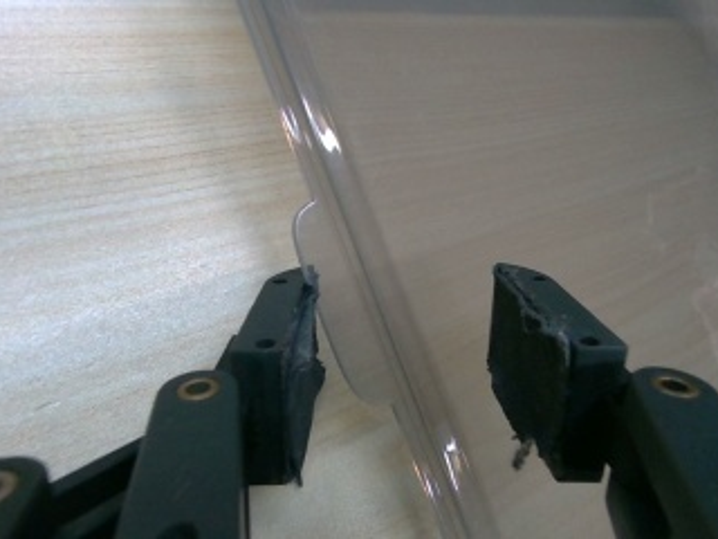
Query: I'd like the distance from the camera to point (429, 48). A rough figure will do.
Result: 17 centimeters
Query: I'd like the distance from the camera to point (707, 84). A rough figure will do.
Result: 26 centimeters
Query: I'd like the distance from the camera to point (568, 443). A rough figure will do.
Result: 7 centimeters
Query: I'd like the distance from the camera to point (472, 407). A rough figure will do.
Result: 11 centimeters
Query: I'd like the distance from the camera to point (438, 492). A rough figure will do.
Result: 10 centimeters
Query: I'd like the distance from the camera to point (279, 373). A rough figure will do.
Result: 7 centimeters
